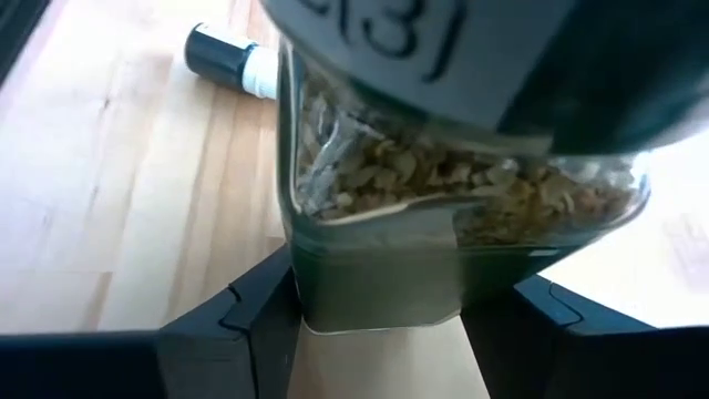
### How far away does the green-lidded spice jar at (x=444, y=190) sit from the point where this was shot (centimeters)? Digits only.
4.9

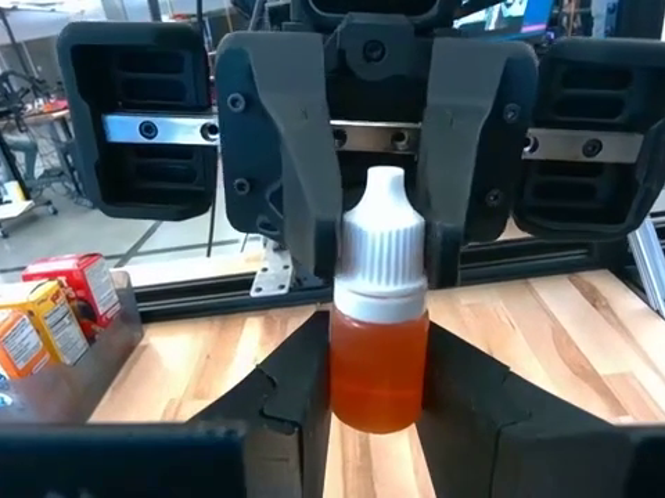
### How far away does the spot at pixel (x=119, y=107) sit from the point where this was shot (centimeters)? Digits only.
14.8

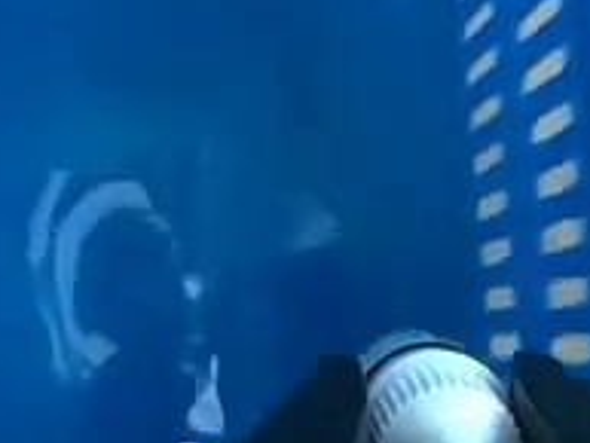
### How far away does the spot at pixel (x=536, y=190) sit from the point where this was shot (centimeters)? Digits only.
13.3

